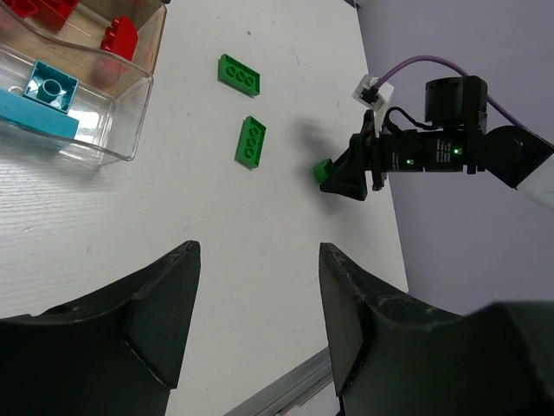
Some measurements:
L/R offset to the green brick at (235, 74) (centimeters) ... 4.4 to the left
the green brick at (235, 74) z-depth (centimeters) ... 45.3
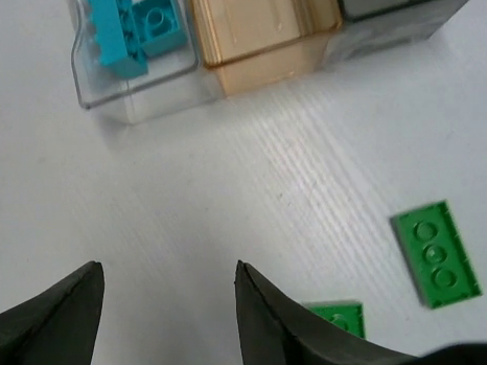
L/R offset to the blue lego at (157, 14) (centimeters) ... 1.5 to the left
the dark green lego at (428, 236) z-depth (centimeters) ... 26.3
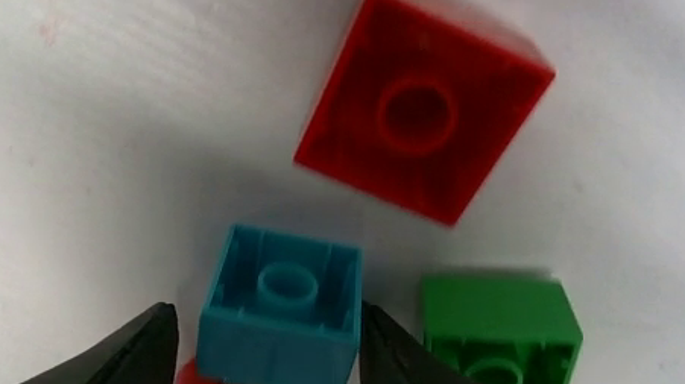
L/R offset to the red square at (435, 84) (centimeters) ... 2.9 to the right
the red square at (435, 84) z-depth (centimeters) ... 9.4
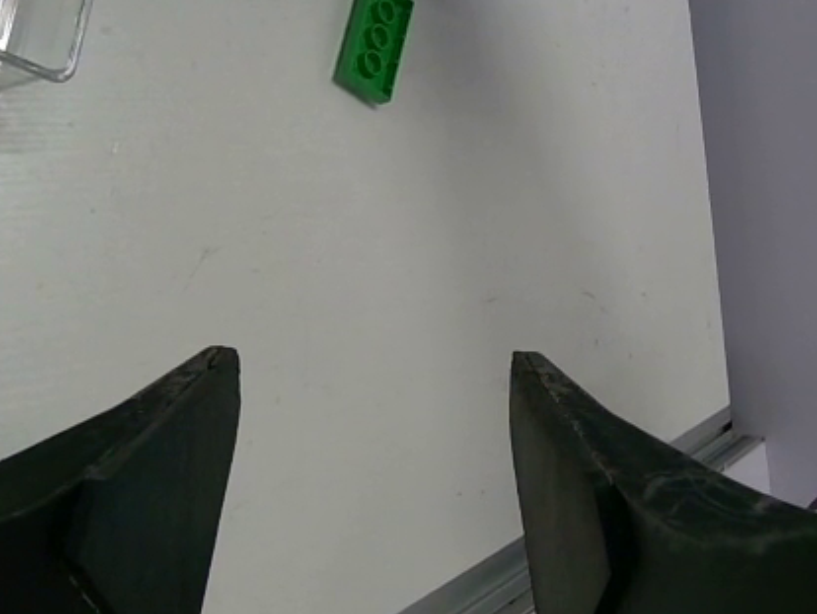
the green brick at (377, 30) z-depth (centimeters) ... 42.2
